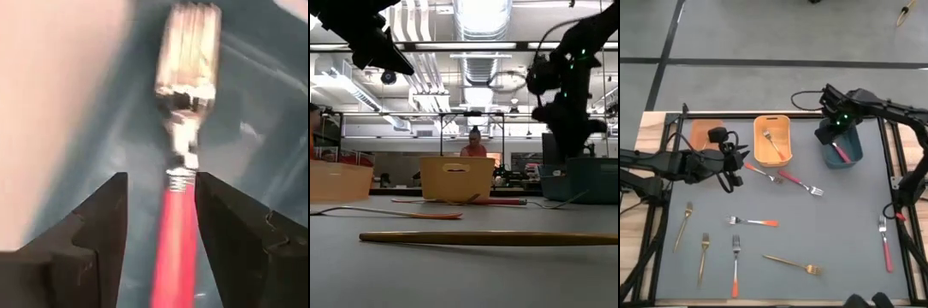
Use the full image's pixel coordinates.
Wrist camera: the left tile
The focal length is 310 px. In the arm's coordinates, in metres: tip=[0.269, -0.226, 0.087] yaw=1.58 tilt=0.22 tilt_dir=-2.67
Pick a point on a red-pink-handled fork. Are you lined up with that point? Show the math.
Red-pink-handled fork: at (176, 222)
Spot straight below the gripper: (172, 149)
Gap right in the picture: about 0.003 m
Gap up in the picture: about -0.044 m
Picture right, in the arm's axes = (cos(yaw), sin(yaw)) = (cos(1.58), sin(1.58)) = (-0.009, 1.000)
Picture up, in the arm's axes = (-sin(yaw), cos(yaw)) = (-1.000, -0.009)
Move = gap right * picture right + gap up * picture up = 0.003 * (-0.009, 1.000) + (-0.044) * (-1.000, -0.009) = (0.044, 0.003) m
Goal = tip + move = (0.269, -0.226) + (0.044, 0.003) = (0.313, -0.223) m
Distance to move = sqrt(0.044^2 + 0.003^2) = 0.044 m
Lined up (within 0.02 m)? 0.044 >= 0.02, so no
